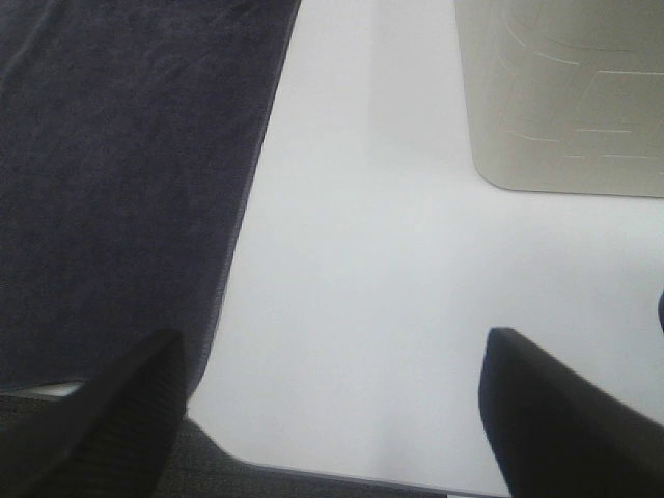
viewer distance to the spot at pixel 341,351 = 13.2 inches
viewer distance to the spot at pixel 658,433 = 3.0 inches
viewer distance to the spot at pixel 291,282 = 14.3 inches
viewer distance to the spot at pixel 618,281 = 14.6 inches
viewer distance to the spot at pixel 291,441 = 12.0 inches
viewer distance to the spot at pixel 14,33 = 19.7 inches
the spot at pixel 128,129 depth (from camera) = 17.3 inches
